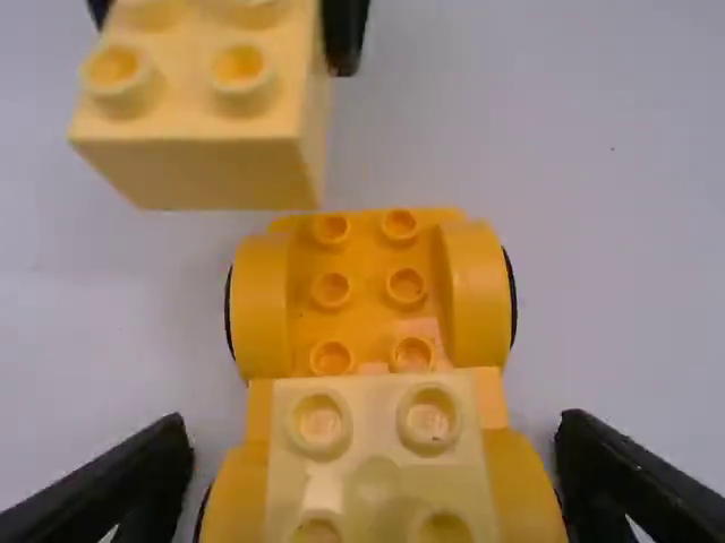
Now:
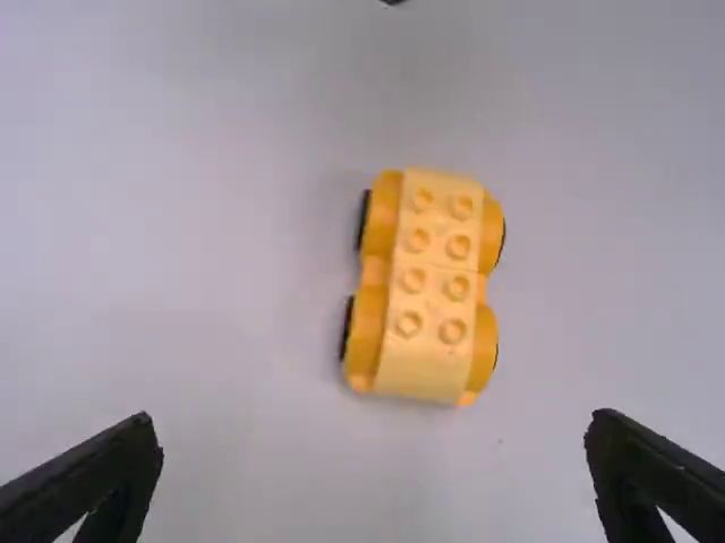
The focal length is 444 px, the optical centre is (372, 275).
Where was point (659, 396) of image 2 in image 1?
out of view
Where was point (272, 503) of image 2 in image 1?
out of view
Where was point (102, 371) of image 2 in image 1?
out of view
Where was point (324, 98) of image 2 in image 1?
hidden
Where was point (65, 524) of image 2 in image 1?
on the gripper
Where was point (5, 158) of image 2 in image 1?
out of view
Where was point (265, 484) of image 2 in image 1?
out of view
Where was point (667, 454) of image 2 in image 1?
on the gripper
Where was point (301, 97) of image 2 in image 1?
hidden
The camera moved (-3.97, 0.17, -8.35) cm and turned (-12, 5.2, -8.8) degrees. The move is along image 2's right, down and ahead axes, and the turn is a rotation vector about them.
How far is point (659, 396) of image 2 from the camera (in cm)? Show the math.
Same point in image 1: out of view, so can't triangulate
Depth ≈ 19.2 cm
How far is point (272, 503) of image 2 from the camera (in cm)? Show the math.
Same point in image 1: out of view, so can't triangulate
Depth ≈ 16.3 cm
